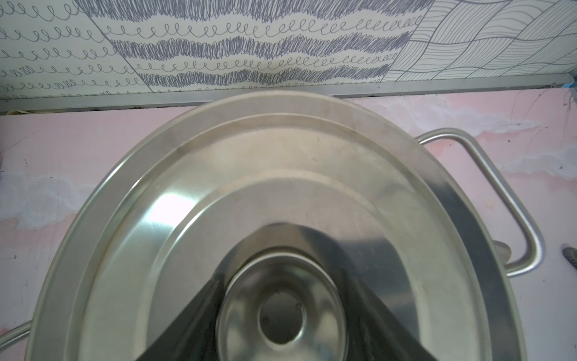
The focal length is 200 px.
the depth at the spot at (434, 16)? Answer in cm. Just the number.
26.7
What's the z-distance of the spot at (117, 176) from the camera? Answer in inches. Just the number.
4.9
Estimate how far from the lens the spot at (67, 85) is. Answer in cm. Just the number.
32.7
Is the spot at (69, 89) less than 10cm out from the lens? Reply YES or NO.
NO
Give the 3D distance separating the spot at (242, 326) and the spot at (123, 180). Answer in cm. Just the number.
10.7
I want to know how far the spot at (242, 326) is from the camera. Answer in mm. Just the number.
83
